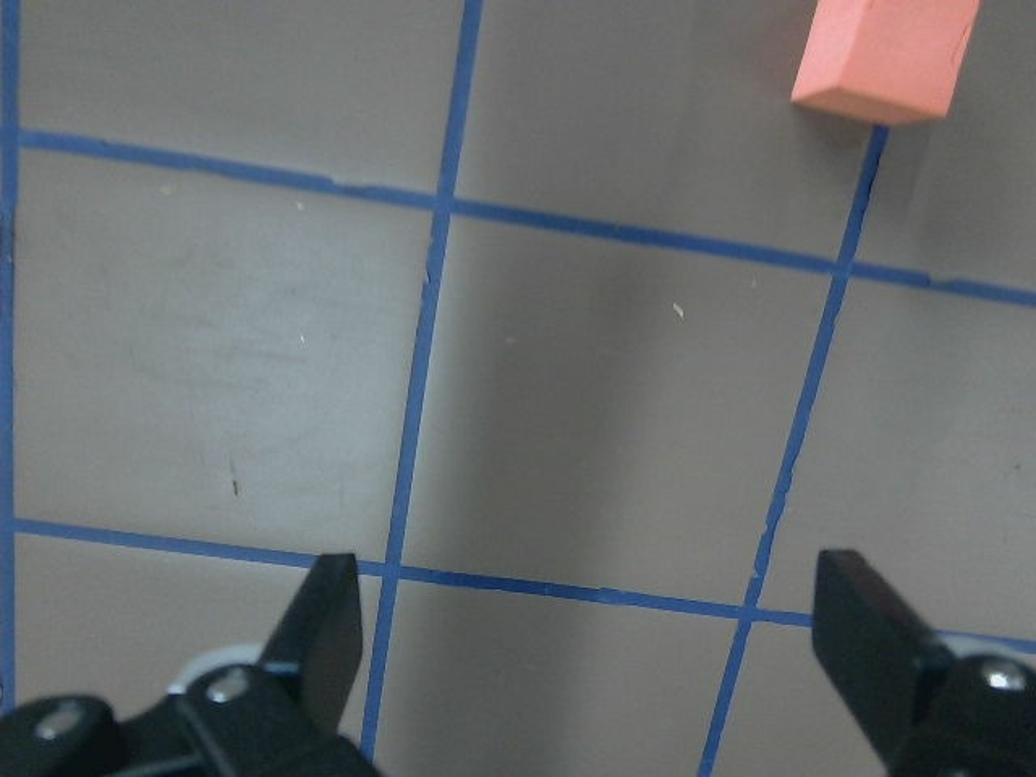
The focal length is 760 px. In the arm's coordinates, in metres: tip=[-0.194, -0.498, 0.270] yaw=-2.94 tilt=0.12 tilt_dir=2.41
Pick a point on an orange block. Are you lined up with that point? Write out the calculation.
Orange block: at (883, 60)
Going straight down, the gripper lands at: (525, 301)
Error right in the image ≈ 0.175 m
Error up in the image ≈ 0.123 m
Image right, in the arm's axes = (cos(yaw), sin(yaw)) = (cos(-2.94), sin(-2.94)) = (-0.980, -0.200)
Image up, in the arm's axes = (-sin(yaw), cos(yaw)) = (0.200, -0.980)
Move = error right × image right + error up × image up = 0.175 × (-0.980, -0.200) + 0.123 × (0.200, -0.980) = (-0.147, -0.156) m
Target = tip + move = (-0.194, -0.498) + (-0.147, -0.156) = (-0.341, -0.654) m
Distance to move = √((-0.147)² + (-0.156)²) = 0.214 m
Lined up (within 0.02 m)? 0.214 ≥ 0.02, so no
